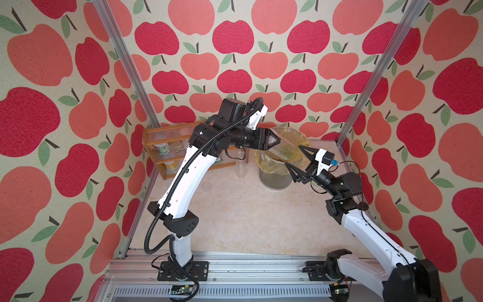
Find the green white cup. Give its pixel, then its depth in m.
(164, 148), 0.929 m
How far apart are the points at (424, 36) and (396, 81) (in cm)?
17.7
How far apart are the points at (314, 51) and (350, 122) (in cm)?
50.1
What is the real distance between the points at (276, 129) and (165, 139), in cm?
52.6
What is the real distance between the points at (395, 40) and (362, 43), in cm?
12.1
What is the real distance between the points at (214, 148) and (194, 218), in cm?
22.8
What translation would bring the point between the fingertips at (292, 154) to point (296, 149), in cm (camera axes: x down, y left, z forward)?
-2.0, -1.3, 0.1
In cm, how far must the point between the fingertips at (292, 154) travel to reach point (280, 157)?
4.3
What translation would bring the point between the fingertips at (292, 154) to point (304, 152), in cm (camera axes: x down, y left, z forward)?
-1.0, -4.9, 2.5
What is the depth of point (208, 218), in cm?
90.7
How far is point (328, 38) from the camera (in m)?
0.825
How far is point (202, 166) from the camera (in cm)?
44.0
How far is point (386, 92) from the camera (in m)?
0.862
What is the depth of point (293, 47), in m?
0.857
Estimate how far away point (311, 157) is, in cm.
68.2
